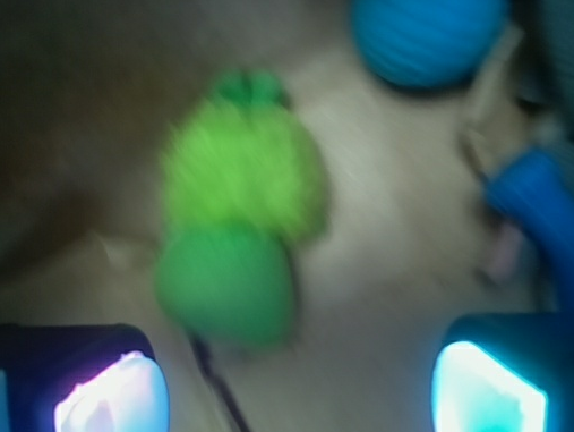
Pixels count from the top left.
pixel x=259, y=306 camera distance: 9.3 centimeters
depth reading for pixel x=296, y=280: 11.7 centimeters
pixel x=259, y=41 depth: 11.5 centimeters
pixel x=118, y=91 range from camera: 10.9 centimeters
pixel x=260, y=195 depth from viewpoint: 9.1 centimeters
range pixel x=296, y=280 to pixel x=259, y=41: 7.5 centimeters
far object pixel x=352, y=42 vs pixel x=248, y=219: pixel x=352, y=42
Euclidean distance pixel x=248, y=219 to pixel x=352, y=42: 6.9 centimeters
